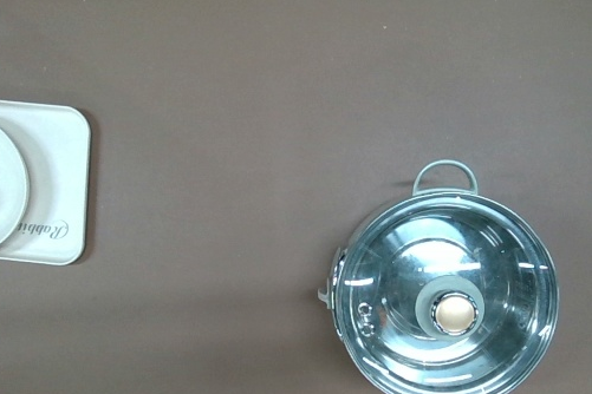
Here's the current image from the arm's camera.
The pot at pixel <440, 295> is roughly 24.7 centimeters across.
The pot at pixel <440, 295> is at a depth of 45.6 centimeters.
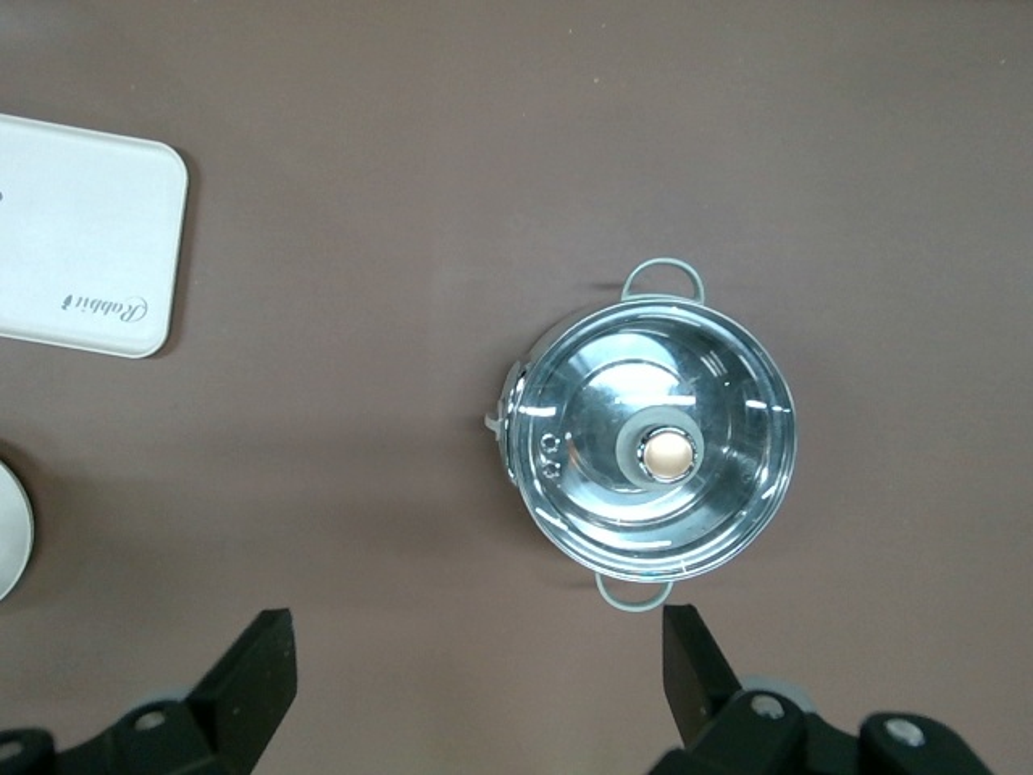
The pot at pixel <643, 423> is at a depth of 49.0 centimeters.
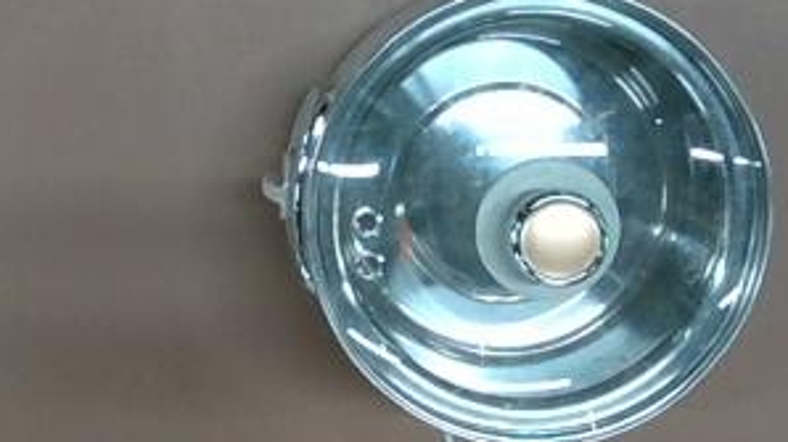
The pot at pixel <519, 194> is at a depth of 48.7 centimeters.
